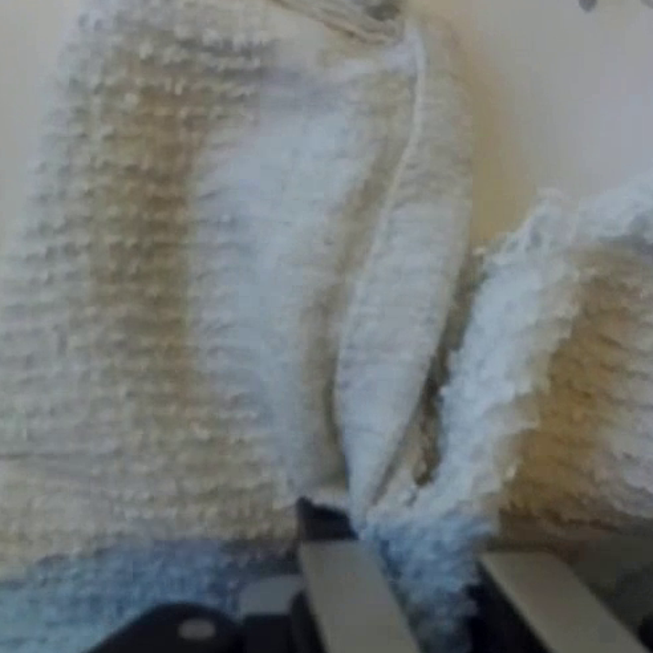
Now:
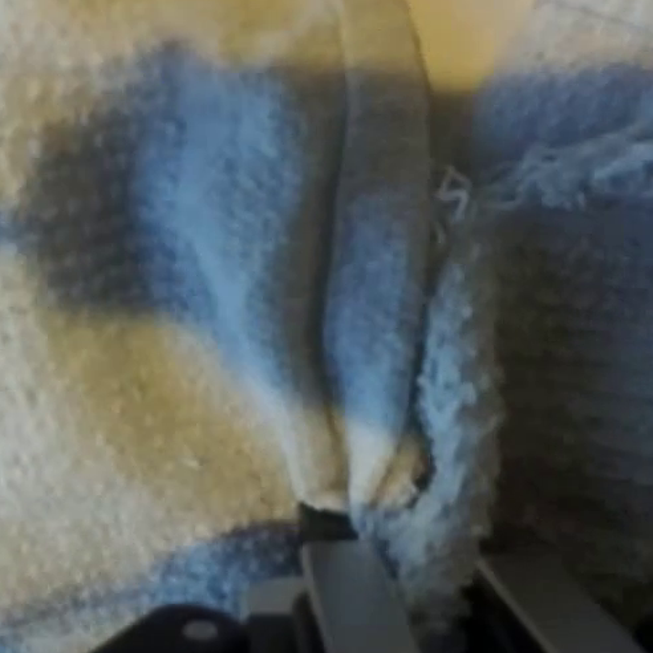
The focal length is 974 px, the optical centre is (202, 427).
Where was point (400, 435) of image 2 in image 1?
moved
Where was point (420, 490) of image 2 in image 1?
moved
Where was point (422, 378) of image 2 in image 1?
moved
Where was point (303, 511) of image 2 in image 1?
moved
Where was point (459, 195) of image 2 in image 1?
moved
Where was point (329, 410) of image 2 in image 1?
moved
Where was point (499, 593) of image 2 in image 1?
on the gripper
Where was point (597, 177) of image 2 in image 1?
moved
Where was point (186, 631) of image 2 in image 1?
on the gripper
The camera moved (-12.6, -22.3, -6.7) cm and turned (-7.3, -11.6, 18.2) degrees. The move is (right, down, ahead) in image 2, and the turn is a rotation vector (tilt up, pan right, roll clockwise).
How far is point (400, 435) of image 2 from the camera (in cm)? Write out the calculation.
Match in image 1: it moved, so can't triangulate
Depth ≈ 13.6 cm
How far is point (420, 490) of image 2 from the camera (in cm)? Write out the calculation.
Match in image 1: it moved, so can't triangulate
Depth ≈ 13.5 cm
